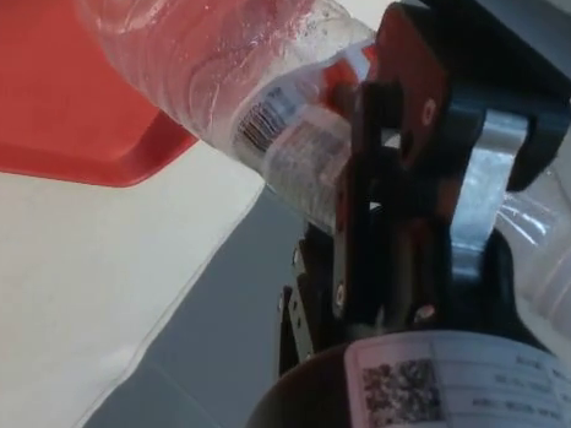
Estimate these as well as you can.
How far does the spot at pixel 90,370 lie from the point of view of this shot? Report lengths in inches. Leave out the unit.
26.3
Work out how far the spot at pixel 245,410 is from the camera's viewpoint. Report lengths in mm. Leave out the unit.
1385
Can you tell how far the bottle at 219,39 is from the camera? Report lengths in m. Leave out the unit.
0.242
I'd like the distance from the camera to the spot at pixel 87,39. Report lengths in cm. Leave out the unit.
37.0
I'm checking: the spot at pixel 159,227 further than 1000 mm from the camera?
no
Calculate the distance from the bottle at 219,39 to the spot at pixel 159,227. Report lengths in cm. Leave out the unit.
35.7
